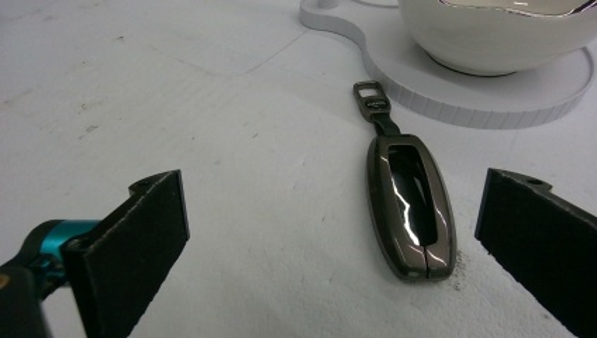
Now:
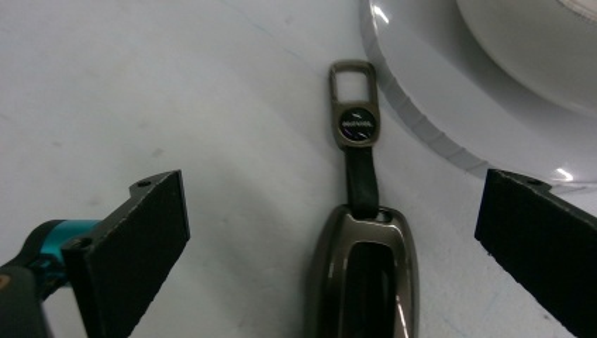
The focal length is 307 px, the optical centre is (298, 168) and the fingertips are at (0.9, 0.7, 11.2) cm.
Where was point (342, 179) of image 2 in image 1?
[374, 133]
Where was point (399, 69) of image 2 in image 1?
[393, 76]
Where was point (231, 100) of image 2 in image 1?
[297, 108]
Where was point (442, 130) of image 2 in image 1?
[433, 99]
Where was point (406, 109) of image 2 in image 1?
[403, 95]
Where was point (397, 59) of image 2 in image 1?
[391, 71]
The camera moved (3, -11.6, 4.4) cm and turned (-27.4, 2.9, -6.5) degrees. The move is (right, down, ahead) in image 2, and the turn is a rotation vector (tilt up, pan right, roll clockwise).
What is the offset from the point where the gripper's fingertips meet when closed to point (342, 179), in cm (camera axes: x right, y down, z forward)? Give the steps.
Same point in image 1: (374, 133)
Lens distortion: small
With the camera's turn undone = (374, 133) rotated by (27.4, -2.9, 6.5) degrees = (383, -26)
Shift in y = -26 - 179 = -205 px
Pixels from centre = -26 - 168 = -194 px
Depth = (focal length * move down - pixels from centre * move ahead) / shift = (307 * (-11.6) - (-194) * 4.4) / (-205) = (-3561.2 - (-853.6)) / (-205) = -2707.6 / (-205) = 13.2 cm
Right of the camera = (x - centre x) * depth / focal length = (342 - 298) * 13.2 / 307 = 1.9 cm
Down from the camera = (y - centre y) * depth / focal length = (179 - 168) * 13.2 / 307 = 0.5 cm
Offset = (right, down, depth) - fingertips = (1.9, 0.5, 13.2) - (0.9, 0.7, 11.2) = (1.0, -0.2, 2.0) cm
Between the fingers? no
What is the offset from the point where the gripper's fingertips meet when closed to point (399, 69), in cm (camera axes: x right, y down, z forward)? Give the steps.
Same point in image 1: (393, 76)
Lens distortion: small
With the camera's turn undone = (393, 76) rotated by (27.4, -2.9, 6.5) degrees = (426, -108)
Shift in y = -108 - 69 = -177 px
Pixels from centre = -108 - 168 = -276 px
Depth = (focal length * move down - pixels from centre * move ahead) / shift = (307 * (-11.6) - (-276) * 4.4) / (-177) = (-3561.2 - (-1214.4)) / (-177) = -2346.8 / (-177) = 13.3 cm
Right of the camera = (x - centre x) * depth / focal length = (399 - 298) * 13.3 / 307 = 4.4 cm
Down from the camera = (y - centre y) * depth / focal length = (69 - 168) * 13.3 / 307 = -4.3 cm
Offset = (right, down, depth) - fingertips = (4.4, -4.3, 13.3) - (0.9, 0.7, 11.2) = (3.5, -5.0, 2.1) cm
Between the fingers? no
